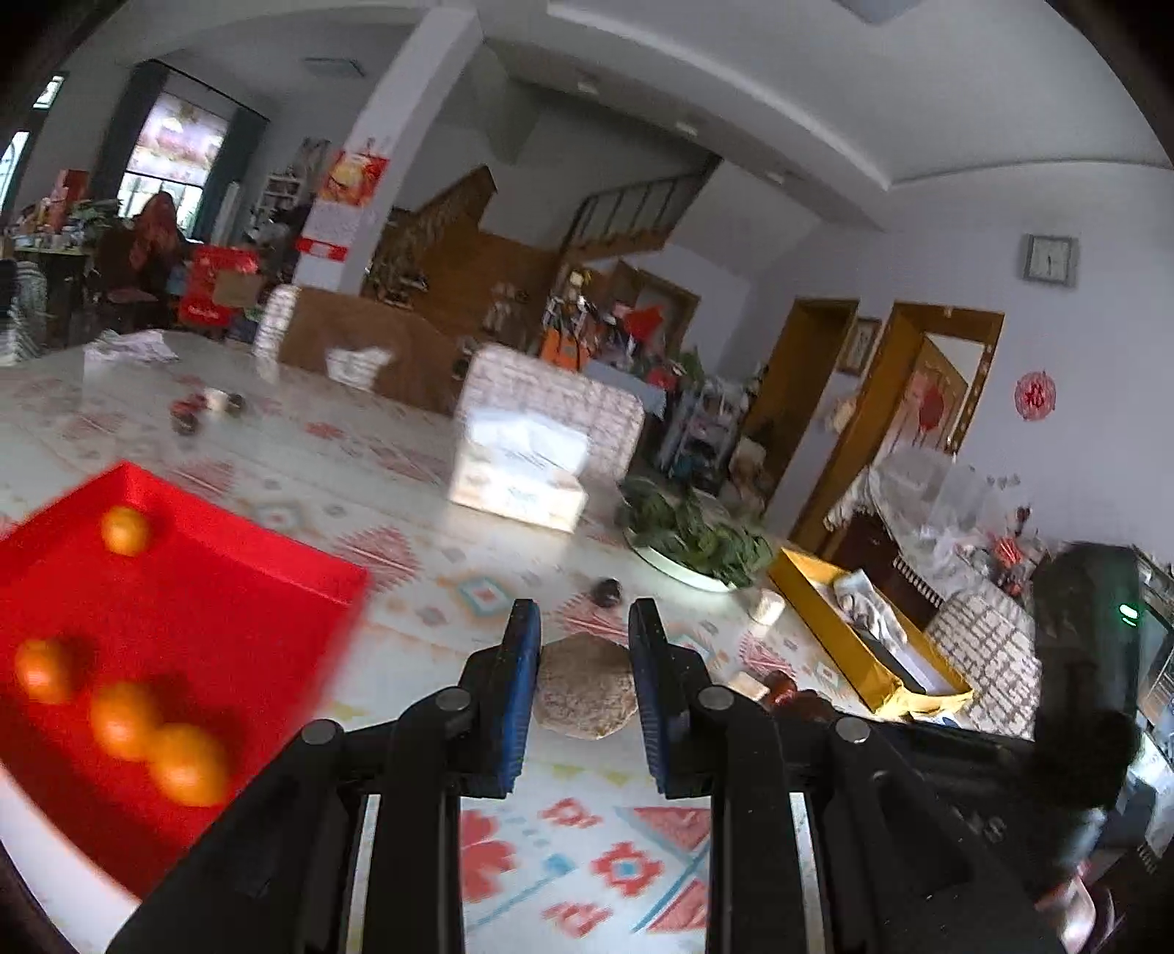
| gripper opening for the white tissue box at [495, 481] | 6.0 cm |
| the white tissue box at [495, 481] tip-to-tip length | 13.8 cm |
| the red box at [230, 617] camera depth | 19.0 cm |
| estimated depth of the white tissue box at [495, 481] | 43.5 cm |
